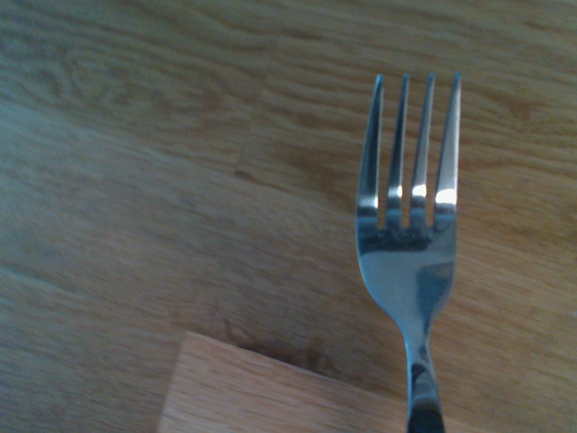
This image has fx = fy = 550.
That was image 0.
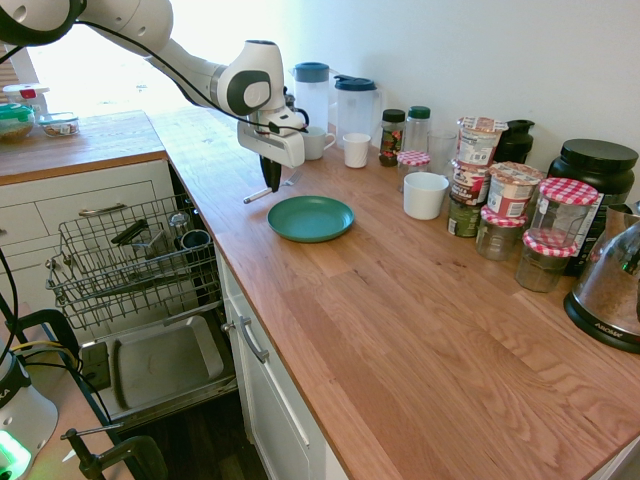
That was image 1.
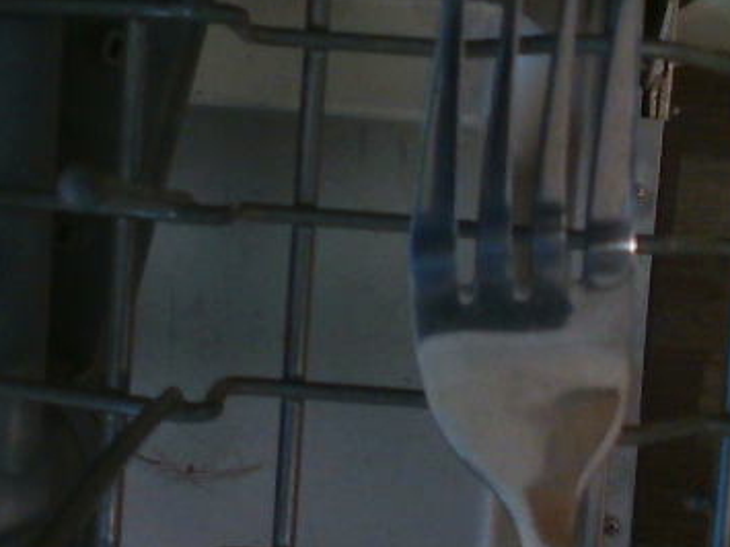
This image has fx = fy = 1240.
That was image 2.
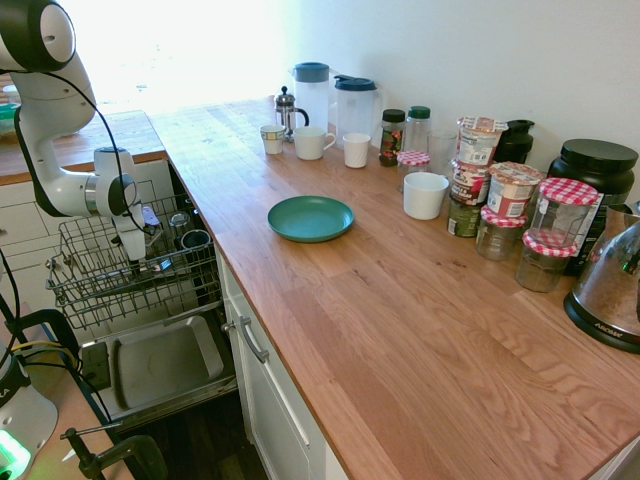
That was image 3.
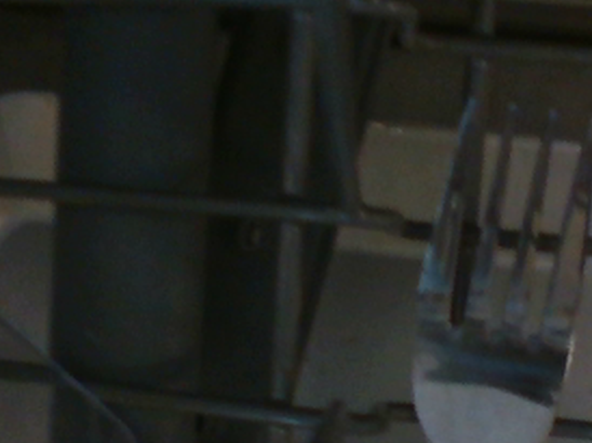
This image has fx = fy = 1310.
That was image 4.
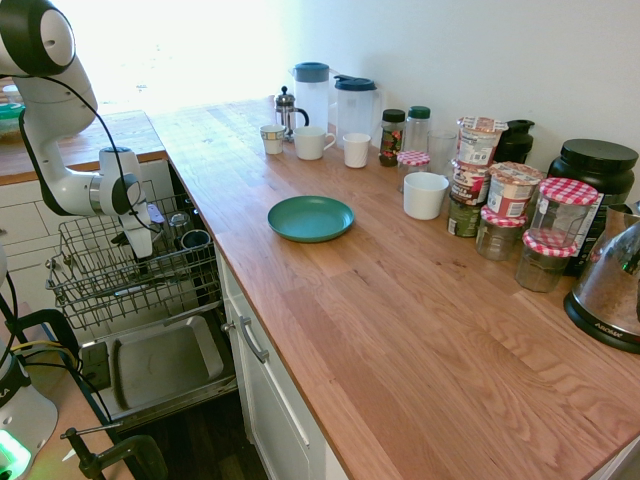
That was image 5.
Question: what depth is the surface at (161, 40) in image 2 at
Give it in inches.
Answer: About 8.9 inches from the camera.

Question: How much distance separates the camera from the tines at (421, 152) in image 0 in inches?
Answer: About 6.5 inches from the camera.

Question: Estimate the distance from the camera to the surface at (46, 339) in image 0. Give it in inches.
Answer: The depth is 6.8 inches.

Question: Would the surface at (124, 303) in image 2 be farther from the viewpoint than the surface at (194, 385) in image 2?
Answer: Nope.

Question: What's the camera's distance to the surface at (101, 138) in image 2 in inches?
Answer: Somewhere near 9.3 inches.

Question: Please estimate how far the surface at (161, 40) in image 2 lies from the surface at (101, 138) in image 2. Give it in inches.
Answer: It comes to 0.9 inches.

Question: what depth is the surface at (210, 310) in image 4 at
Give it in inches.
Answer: 9.7 inches or so.

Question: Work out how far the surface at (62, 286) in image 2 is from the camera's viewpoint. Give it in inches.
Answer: Somewhere near 9.5 inches.

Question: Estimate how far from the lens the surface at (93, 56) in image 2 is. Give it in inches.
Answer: That's 9.3 inches.

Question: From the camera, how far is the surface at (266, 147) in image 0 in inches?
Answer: Estimated at 6.7 inches.

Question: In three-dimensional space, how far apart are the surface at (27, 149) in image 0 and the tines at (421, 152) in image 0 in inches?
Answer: Somewhere around 4.9 inches.

